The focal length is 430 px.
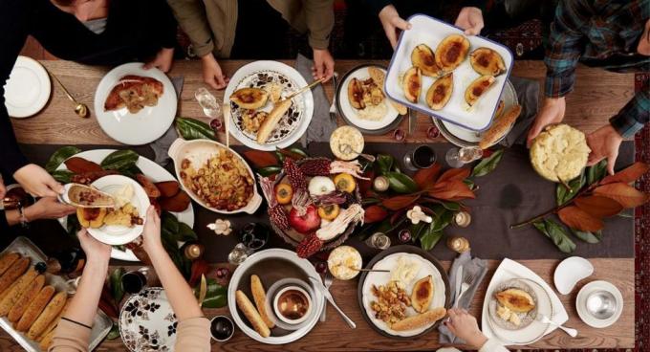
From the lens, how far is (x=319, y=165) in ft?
4.54

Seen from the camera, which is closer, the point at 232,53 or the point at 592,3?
the point at 592,3

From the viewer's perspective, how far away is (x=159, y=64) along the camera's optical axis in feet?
5.13

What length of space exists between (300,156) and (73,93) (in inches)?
34.2

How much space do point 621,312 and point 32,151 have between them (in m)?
2.24

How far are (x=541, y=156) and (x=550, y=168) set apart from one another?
0.05 m

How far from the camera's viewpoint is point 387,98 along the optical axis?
1.53 m

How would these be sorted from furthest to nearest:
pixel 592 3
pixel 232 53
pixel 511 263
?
pixel 232 53 > pixel 511 263 > pixel 592 3

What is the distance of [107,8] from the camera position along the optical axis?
4.68ft

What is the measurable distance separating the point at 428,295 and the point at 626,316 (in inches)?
30.8

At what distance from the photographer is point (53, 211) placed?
1.45m

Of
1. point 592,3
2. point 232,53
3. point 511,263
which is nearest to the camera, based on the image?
point 592,3

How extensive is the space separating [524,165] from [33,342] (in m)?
1.81

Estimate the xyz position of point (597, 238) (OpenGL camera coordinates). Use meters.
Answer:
(1.01, -0.23, -1.58)

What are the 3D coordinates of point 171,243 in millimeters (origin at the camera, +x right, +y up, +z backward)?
(-542, -238, -1508)

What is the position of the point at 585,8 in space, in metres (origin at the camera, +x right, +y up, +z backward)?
(0.82, 0.53, -1.35)

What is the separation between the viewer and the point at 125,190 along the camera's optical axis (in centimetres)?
138

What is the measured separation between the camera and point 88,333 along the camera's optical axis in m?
1.31

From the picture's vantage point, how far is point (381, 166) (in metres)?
1.55

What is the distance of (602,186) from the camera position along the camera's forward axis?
1.56 metres

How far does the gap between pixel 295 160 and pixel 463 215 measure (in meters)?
0.63

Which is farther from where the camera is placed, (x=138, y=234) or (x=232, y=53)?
(x=232, y=53)

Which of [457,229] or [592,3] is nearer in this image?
[592,3]
